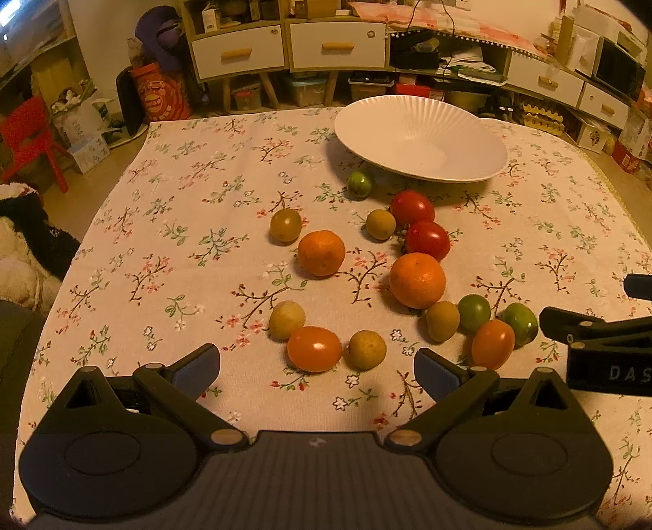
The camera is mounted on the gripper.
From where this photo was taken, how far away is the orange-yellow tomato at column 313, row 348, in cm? 19.0 cm
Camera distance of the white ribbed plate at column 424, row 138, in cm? 35.2 cm
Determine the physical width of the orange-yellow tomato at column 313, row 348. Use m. 0.036 m
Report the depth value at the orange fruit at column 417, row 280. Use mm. 204 mm
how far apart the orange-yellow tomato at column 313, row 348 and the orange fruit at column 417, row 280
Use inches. 3.4 in
